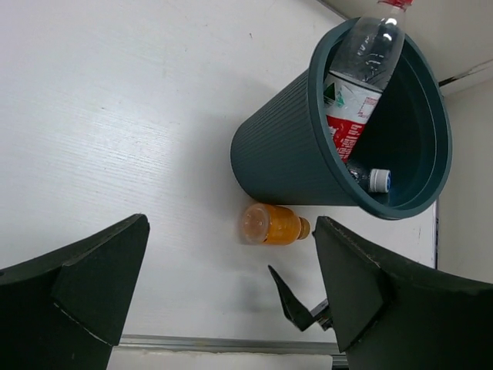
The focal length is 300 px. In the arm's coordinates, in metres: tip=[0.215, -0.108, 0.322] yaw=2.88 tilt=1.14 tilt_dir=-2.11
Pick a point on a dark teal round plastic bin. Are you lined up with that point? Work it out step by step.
Dark teal round plastic bin: pixel (286, 162)
Where the gripper would land if it went straight down: (121, 233)
Error right in the image ≈ 0.155 m
Error up in the image ≈ 0.084 m
Image right, in the arm's axes = (cos(yaw), sin(yaw)) = (cos(2.88), sin(2.88)) = (-0.966, 0.259)
Image up, in the arm's axes = (-sin(yaw), cos(yaw)) = (-0.259, -0.966)
Move = error right · image right + error up · image up = 0.155 · (-0.966, 0.259) + 0.084 · (-0.259, -0.966) = (-0.171, -0.041) m
New position = tip + move = (0.215, -0.108) + (-0.171, -0.041) = (0.044, -0.149) m
Length of the move = √((-0.171)² + (-0.041)²) = 0.176 m
Lined up (within 0.02 m)? 0.176 ≥ 0.02, so no
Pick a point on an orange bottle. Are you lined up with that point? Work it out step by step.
Orange bottle: pixel (267, 223)
Where the gripper would land if it went straight down: (121, 233)
Error right in the image ≈ 0.189 m
Error up in the image ≈ 0.016 m
Image right, in the arm's axes = (cos(yaw), sin(yaw)) = (cos(2.88), sin(2.88)) = (-0.966, 0.259)
Image up, in the arm's axes = (-sin(yaw), cos(yaw)) = (-0.259, -0.966)
Move = error right · image right + error up · image up = 0.189 · (-0.966, 0.259) + 0.016 · (-0.259, -0.966) = (-0.187, 0.033) m
New position = tip + move = (0.215, -0.108) + (-0.187, 0.033) = (0.028, -0.075) m
Length of the move = √((-0.187)² + 0.033²) = 0.190 m
Lined up (within 0.02 m)? 0.190 ≥ 0.02, so no
